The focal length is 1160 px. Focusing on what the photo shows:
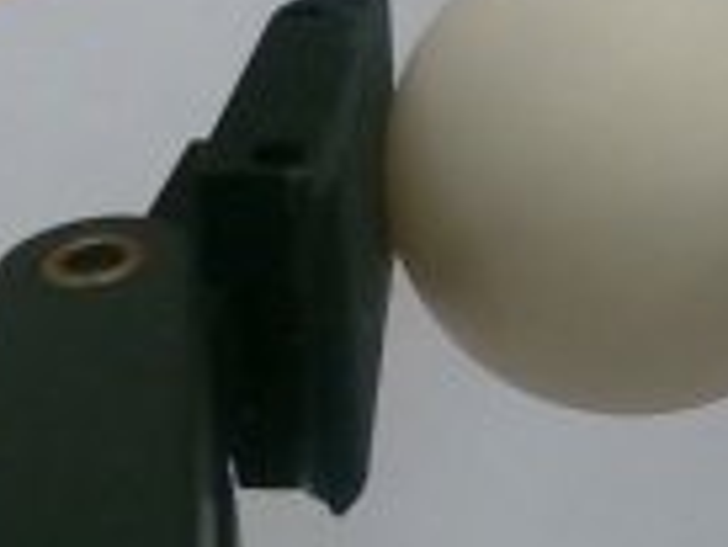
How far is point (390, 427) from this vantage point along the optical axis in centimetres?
27.1

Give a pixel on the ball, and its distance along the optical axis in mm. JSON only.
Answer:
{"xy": [635, 167], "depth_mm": 93}

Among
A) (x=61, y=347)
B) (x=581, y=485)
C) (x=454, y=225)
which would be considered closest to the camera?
(x=61, y=347)

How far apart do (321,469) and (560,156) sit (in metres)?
0.03

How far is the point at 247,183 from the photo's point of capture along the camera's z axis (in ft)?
0.27

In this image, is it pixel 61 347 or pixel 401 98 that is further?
pixel 401 98

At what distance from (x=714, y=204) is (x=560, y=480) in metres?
0.18

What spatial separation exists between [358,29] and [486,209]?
0.02 m

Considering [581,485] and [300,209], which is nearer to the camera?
[300,209]

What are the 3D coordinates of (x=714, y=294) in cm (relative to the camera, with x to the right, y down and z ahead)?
(3.0, 0.2, 9.5)

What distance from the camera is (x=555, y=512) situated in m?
0.26

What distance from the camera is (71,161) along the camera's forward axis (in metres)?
0.32

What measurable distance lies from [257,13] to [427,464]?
6.42 inches

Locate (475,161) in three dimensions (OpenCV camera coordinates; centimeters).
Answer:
(1.0, -1.0, 9.9)

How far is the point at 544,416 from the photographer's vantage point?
27.2cm

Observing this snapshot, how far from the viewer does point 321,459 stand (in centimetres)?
9.2

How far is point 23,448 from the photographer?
0.07 metres

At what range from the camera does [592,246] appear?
0.10 meters
